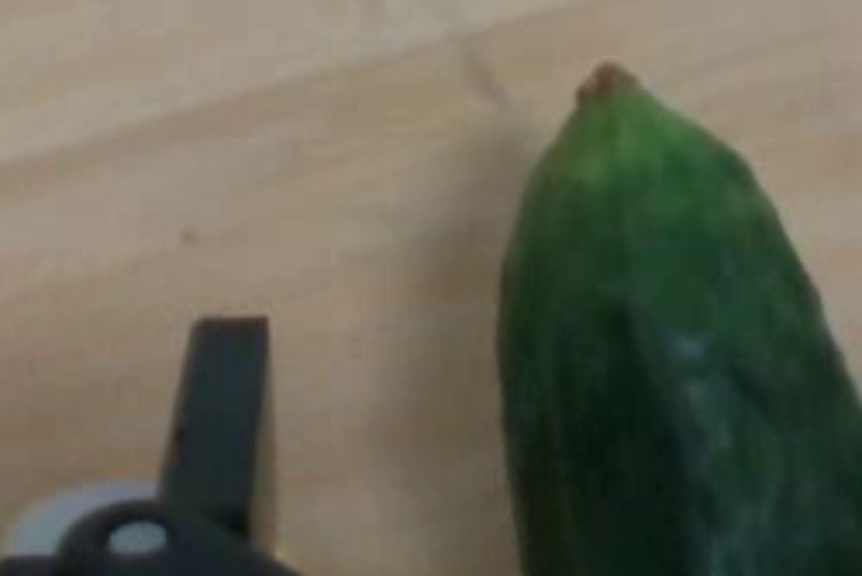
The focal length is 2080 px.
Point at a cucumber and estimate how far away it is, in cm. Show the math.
Position in the image: (698, 415)
Edges: (503, 436), (843, 361)
Apparent size = sqrt((843 - 503)^2 + (436 - 361)^2) = 348 px
Physical size: about 3.5 cm
Depth = focal length * physical size / apparent size = 2080 * 3.5 / 348 = 20.9 cm
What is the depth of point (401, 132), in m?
0.252
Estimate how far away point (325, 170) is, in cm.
25.2
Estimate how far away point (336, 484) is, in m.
0.243
